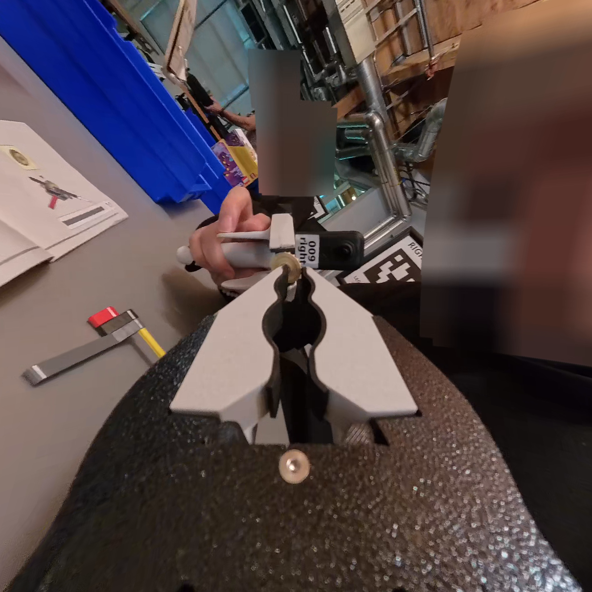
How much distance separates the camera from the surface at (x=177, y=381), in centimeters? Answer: 7.1 cm
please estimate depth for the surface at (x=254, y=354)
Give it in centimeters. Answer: 8.0 cm
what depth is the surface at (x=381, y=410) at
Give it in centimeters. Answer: 6.4 cm
